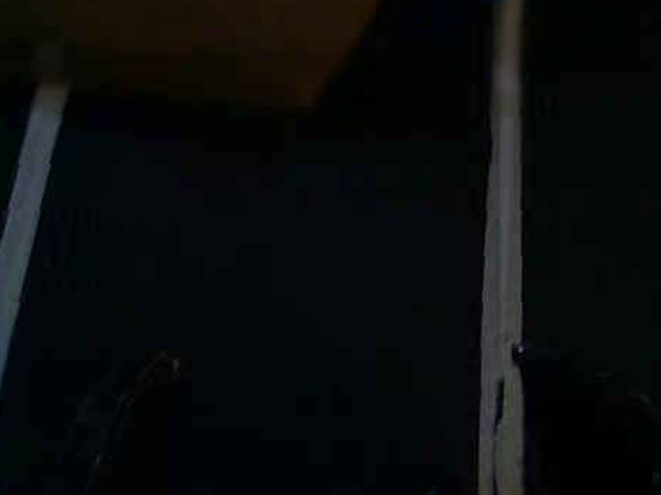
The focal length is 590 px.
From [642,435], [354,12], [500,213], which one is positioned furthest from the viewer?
[500,213]

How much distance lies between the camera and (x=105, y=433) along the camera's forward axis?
7.8cm

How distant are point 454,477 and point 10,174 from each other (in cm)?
59.3

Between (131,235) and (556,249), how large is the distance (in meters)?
0.562

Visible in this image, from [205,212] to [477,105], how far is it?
16.19 inches

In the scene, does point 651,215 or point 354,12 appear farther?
point 651,215

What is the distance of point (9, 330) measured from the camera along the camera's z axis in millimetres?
545

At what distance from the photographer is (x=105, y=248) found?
0.598m

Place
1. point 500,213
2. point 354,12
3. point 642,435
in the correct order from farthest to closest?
1. point 500,213
2. point 354,12
3. point 642,435

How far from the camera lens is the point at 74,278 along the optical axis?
57.9 cm

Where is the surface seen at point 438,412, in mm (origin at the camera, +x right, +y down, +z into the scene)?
(127, 196, 696)

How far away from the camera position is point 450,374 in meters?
0.713

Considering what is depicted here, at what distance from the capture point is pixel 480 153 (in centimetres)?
81.1

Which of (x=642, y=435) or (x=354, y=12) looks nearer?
(x=642, y=435)

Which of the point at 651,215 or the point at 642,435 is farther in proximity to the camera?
the point at 651,215

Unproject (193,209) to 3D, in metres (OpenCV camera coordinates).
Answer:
(-0.152, -0.042, 0.644)

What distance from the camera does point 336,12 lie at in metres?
0.549

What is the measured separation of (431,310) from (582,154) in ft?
1.174

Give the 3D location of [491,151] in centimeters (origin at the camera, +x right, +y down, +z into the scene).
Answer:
(21.6, -12.8, 81.5)

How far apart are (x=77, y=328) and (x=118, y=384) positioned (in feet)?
1.745

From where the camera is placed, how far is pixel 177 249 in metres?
0.625

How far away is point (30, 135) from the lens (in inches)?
23.60

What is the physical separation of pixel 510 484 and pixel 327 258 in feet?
1.147
